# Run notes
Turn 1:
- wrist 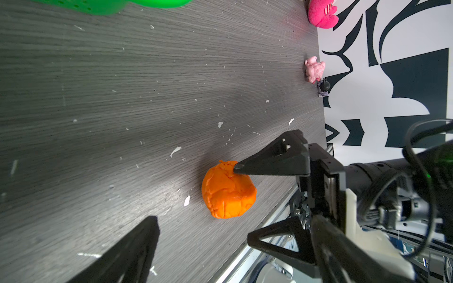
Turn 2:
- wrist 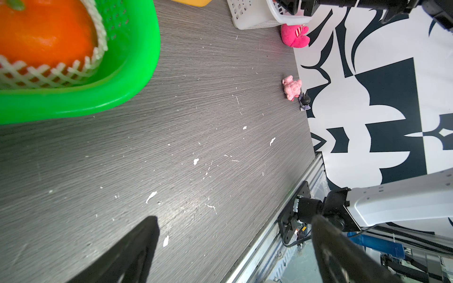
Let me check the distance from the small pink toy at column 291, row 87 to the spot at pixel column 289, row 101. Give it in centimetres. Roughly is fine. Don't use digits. Six centimetres
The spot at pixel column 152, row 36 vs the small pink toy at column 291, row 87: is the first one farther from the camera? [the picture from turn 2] No
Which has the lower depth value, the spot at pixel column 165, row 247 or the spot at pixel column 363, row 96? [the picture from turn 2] The spot at pixel column 165, row 247
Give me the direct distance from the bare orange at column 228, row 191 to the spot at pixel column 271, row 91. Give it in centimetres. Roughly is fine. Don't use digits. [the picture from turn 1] Twenty-four centimetres
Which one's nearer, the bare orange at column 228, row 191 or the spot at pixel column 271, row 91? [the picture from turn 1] The bare orange at column 228, row 191
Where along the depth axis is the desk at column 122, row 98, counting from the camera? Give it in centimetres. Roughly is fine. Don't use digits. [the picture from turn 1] Fifteen centimetres
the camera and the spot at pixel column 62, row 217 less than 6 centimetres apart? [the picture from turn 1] No
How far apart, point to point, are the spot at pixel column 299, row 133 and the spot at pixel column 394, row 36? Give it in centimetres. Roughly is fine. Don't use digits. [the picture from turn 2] Thirty-seven centimetres
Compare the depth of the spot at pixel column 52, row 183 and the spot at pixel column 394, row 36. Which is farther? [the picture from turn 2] The spot at pixel column 394, row 36
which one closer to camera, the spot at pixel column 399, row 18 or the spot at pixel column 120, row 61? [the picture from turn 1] The spot at pixel column 120, row 61
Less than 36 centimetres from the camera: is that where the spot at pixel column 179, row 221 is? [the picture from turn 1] Yes
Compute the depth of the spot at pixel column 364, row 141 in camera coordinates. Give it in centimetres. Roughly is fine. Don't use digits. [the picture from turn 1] Fifty-nine centimetres
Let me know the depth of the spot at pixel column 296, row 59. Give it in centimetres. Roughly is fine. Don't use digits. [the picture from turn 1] Forty-three centimetres
